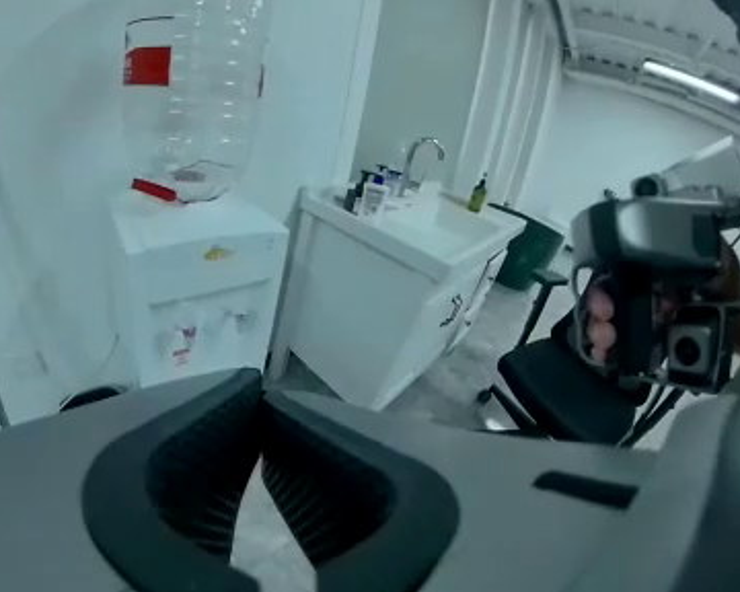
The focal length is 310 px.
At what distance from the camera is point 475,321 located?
231.0 cm

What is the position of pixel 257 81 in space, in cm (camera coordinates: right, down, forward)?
(-16.8, -36.3, 42.1)

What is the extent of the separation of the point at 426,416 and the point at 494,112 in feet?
6.977

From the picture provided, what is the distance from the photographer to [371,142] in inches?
49.25

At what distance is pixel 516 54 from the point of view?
2529 millimetres

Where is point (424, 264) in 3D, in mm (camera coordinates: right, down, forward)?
(132, -74, 776)

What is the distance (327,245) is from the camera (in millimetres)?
956

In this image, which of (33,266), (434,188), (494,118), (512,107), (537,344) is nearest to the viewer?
(33,266)

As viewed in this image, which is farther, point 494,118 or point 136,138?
point 494,118

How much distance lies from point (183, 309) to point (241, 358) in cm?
25.8

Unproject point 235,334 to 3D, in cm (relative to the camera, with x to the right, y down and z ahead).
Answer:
(-28.5, 9.1, 63.7)

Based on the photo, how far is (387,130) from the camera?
131.6cm

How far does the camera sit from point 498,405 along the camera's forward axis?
64.45 inches

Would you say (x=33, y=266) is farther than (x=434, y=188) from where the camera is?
No

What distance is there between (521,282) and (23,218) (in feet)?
11.350

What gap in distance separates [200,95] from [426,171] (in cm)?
107.9

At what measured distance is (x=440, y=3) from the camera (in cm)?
123.5

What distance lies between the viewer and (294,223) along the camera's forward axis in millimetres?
1001

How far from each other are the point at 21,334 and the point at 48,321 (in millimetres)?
79

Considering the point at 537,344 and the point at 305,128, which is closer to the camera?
the point at 305,128

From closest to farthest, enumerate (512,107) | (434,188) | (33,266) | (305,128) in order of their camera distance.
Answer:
(33,266) < (305,128) < (434,188) < (512,107)

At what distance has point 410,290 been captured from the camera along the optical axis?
832 millimetres

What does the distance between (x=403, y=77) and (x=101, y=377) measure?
65.52 inches
